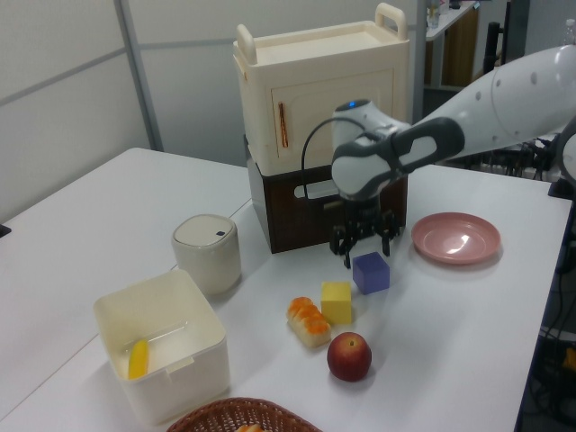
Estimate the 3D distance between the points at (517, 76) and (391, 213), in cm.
46.3
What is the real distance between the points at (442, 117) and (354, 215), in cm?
34.8
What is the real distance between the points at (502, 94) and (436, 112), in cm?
10.1
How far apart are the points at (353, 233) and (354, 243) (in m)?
0.021
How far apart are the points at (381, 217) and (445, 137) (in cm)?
36.8
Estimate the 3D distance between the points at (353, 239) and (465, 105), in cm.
42.3
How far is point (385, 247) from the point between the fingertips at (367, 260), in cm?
4.8
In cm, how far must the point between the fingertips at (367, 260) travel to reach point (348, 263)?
5.1
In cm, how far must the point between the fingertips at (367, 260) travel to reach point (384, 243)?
5.2
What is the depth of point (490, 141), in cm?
76.6
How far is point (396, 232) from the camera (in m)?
1.151
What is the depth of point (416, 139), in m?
0.806
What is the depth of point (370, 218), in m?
1.084
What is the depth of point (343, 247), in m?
1.144
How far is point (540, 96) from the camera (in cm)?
68.4
